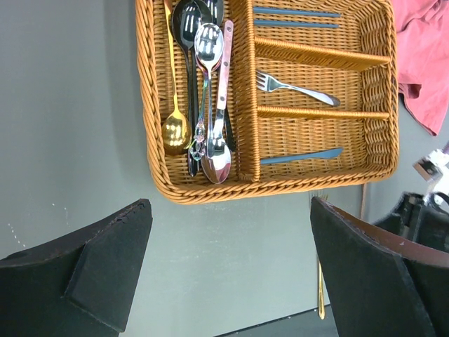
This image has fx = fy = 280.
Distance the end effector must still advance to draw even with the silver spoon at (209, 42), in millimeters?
Around 246 millimeters.
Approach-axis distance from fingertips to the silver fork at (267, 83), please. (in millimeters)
Around 262 millimeters.
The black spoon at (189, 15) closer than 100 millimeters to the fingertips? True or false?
False.
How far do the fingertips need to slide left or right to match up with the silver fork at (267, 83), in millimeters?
Right 53 millimeters.
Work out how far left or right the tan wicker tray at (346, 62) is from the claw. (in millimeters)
Right 182 millimeters.
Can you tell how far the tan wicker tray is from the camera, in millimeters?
Around 426 millimeters.
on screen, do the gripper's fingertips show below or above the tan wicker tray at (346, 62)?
Below.
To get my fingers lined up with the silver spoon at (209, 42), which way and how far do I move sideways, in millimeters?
Left 26 millimeters.
